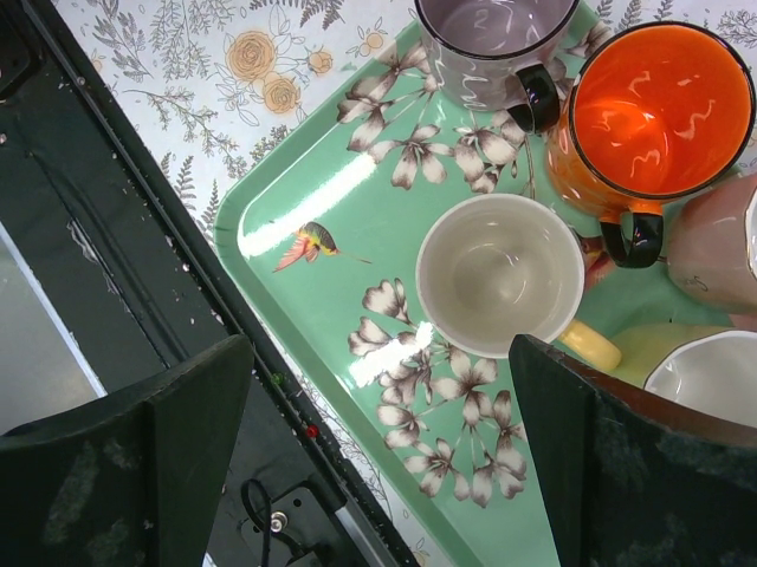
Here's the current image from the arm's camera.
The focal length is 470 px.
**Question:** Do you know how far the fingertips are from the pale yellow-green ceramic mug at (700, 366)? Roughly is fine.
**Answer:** 0.19 m

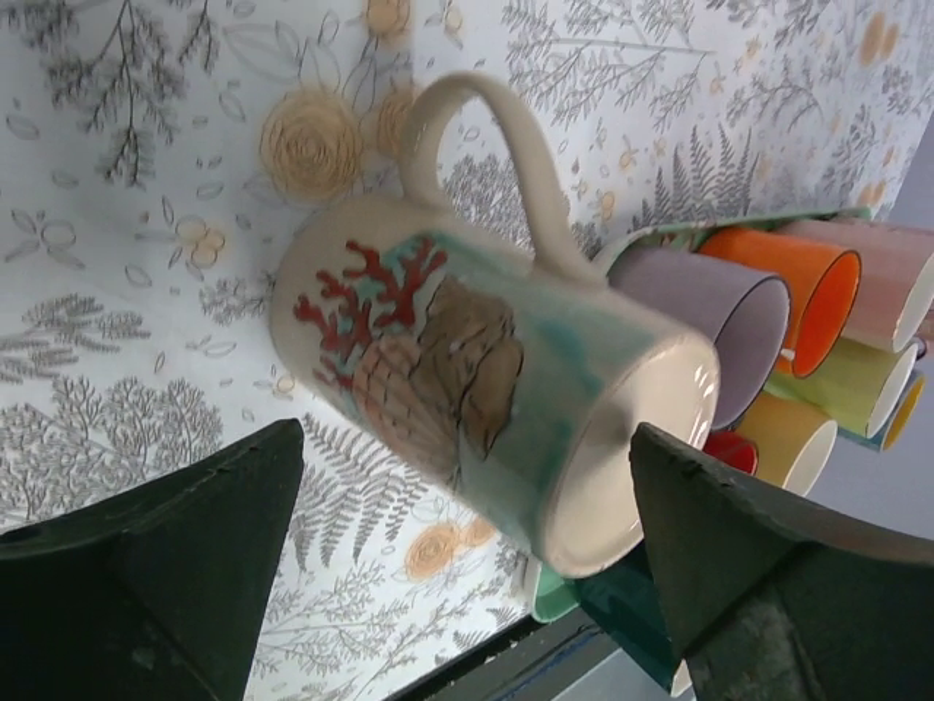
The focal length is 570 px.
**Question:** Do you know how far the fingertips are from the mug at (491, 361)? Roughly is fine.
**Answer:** 0.02 m

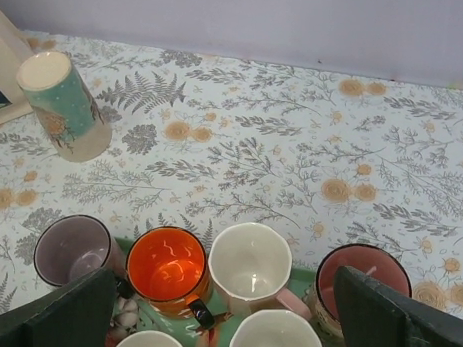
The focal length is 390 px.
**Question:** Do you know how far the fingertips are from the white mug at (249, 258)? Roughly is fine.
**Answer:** 0.28 m

